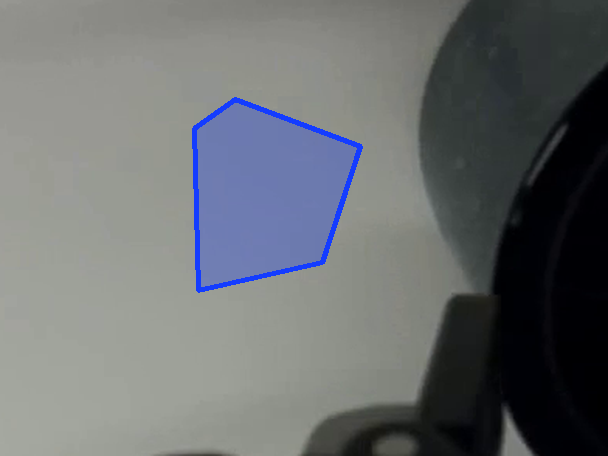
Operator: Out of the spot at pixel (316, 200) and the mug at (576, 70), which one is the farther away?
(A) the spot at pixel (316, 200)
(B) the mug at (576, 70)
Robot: (A) the spot at pixel (316, 200)
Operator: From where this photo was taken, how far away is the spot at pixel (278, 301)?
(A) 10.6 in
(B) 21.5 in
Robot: (A) 10.6 in
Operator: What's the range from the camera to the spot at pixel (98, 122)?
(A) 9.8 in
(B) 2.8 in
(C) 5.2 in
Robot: (A) 9.8 in
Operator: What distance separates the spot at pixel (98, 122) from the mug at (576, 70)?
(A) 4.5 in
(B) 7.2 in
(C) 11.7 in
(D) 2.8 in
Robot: (A) 4.5 in
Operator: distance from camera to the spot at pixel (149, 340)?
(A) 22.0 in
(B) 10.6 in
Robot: (B) 10.6 in
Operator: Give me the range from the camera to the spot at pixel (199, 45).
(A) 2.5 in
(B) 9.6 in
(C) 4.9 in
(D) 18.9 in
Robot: (B) 9.6 in
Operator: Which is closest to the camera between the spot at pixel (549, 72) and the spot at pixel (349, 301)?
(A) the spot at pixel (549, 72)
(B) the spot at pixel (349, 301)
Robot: (A) the spot at pixel (549, 72)
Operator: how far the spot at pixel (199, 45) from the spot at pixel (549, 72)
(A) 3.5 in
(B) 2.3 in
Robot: (A) 3.5 in
